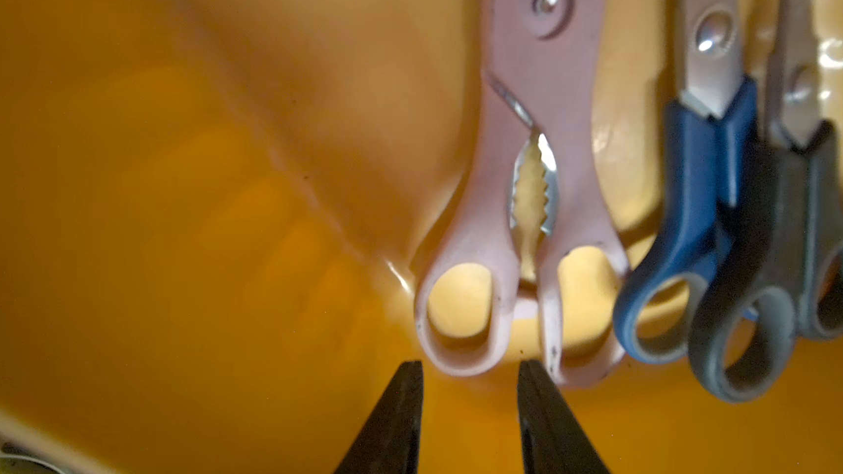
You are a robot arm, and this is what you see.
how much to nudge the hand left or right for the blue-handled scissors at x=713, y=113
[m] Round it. Something like 0.06 meters to the right.
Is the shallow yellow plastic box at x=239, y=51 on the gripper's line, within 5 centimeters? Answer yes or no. No
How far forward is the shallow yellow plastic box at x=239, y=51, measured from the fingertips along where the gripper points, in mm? About 21 millimeters, forward only.
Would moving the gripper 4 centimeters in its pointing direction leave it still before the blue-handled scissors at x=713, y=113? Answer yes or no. No
